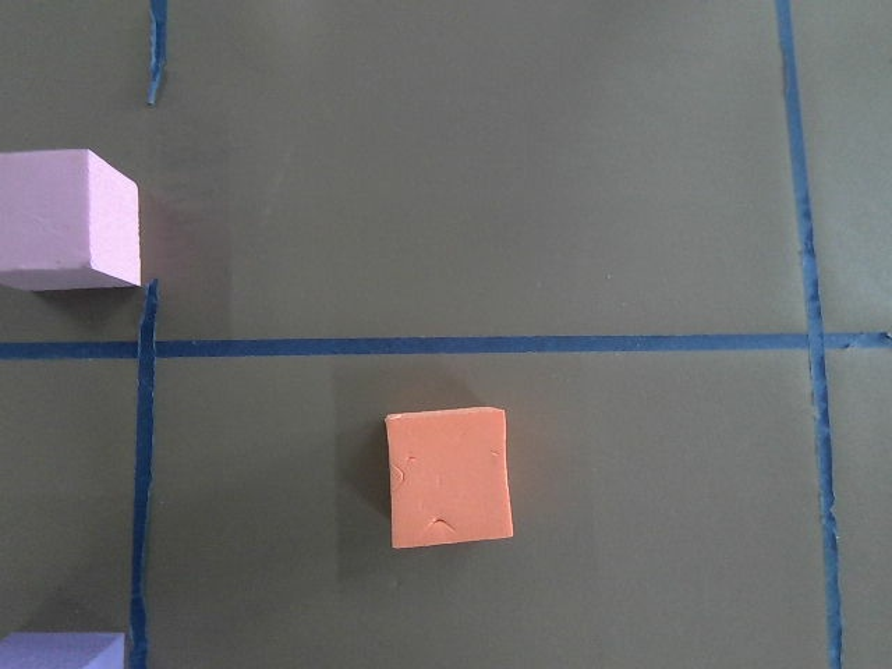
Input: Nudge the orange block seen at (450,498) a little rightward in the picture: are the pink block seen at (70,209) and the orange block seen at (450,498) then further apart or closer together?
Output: further apart
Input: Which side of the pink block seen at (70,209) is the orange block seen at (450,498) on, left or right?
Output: right
